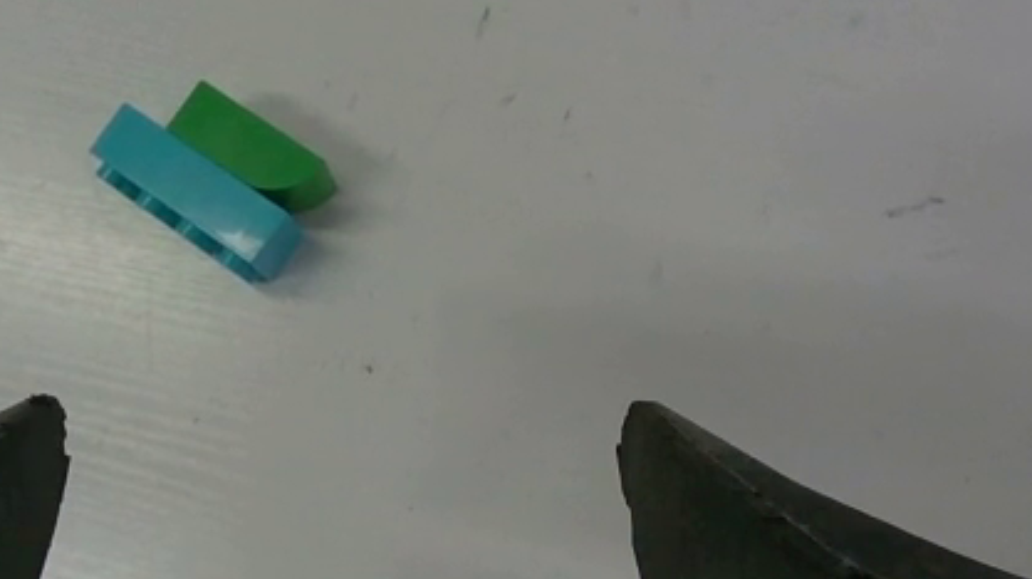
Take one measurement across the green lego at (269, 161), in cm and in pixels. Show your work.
Actual size ≈ 5.3 cm
Opposite edges: (183, 104), (327, 200)
Size in the image = sqrt((327 - 183)^2 + (200 - 104)^2) = 173 px
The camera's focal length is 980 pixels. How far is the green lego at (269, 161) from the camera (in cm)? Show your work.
Distance from the camera = focal length * actual size / size in the image = 980 * 5.3 / 173 = 30.0 cm
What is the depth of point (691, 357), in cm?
30.3
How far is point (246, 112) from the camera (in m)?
0.295
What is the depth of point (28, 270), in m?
0.325
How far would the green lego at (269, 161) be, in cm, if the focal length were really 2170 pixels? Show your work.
Distance from the camera = focal length * actual size / size in the image = 2170 * 5.3 / 173 = 66.5 cm
